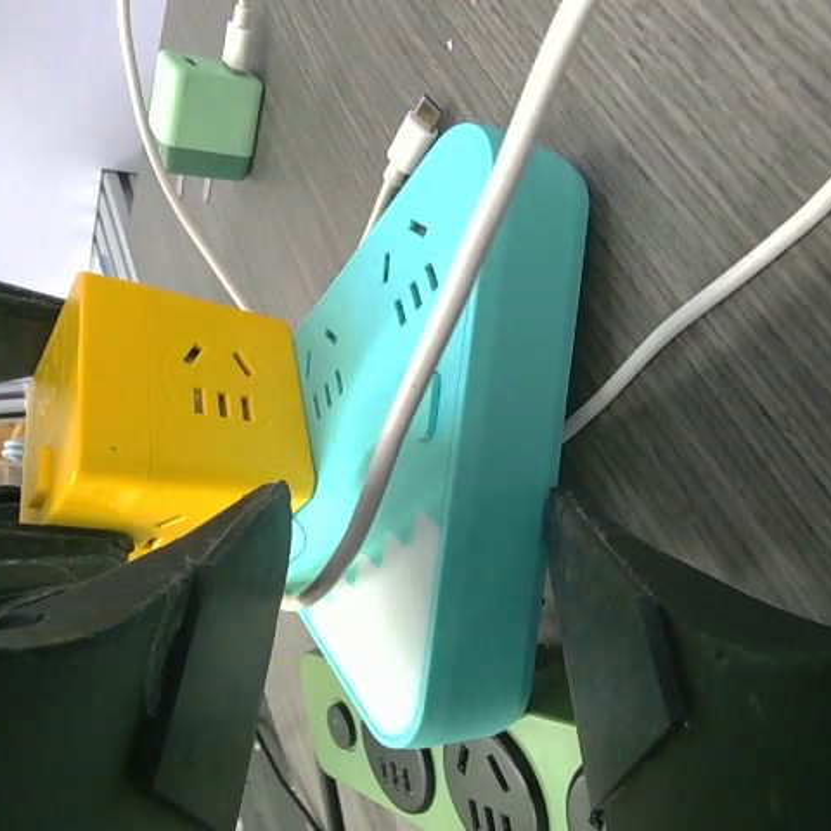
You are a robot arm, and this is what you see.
Between the pale teal-and-white plug adapter and the power strip at 426,632, the closer to the fingers is the power strip.
